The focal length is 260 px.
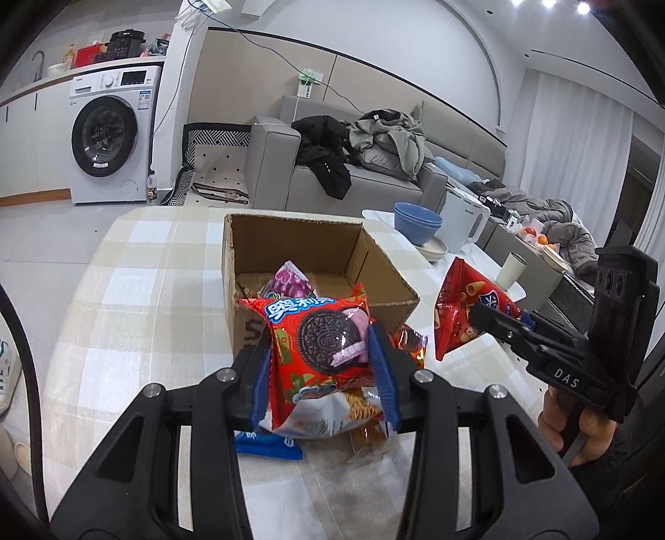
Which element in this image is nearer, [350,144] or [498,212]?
[498,212]

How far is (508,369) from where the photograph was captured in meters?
0.35

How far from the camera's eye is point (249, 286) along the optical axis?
0.39 metres

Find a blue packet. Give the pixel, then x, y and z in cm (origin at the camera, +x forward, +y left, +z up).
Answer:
[266, 447], at (18.9, 5.5, -17.6)

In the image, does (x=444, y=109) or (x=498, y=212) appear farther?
(x=444, y=109)

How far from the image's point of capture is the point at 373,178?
171.2cm

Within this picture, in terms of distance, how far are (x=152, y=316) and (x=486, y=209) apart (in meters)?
1.24

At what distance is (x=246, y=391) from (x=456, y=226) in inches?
42.51

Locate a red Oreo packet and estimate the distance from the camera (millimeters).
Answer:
(320,337), 110 millimeters

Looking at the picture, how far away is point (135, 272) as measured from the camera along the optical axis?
353 millimetres

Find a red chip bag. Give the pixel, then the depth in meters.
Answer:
[466, 308], 0.192 meters

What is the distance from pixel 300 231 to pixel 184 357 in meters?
0.26

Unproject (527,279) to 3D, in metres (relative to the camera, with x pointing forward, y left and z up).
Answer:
(1.098, -1.138, -0.107)

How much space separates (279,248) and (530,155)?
4172 mm

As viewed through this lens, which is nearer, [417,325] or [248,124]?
[417,325]

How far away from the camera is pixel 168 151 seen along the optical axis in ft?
4.38

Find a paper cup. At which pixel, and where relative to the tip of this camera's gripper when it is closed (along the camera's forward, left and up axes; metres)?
(511, 270), offset (0.749, -0.801, -0.008)

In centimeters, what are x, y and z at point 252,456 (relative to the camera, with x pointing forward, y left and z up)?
(18.8, 7.1, -19.2)

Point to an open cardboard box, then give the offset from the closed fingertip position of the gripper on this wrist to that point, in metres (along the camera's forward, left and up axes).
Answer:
(291, 245), offset (0.285, 0.055, 0.060)

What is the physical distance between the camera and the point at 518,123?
2705mm

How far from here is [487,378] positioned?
12.75 inches

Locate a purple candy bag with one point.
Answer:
[291, 278]

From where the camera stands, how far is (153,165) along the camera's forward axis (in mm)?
1332
